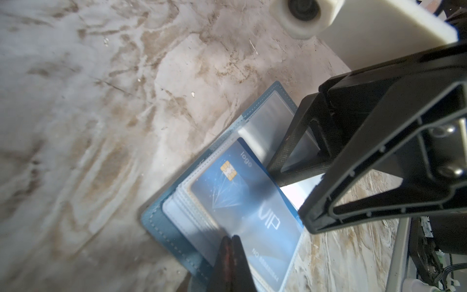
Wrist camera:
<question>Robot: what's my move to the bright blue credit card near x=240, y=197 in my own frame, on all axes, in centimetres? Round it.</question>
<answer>1 centimetre right, 2 centimetres up, 2 centimetres forward</answer>
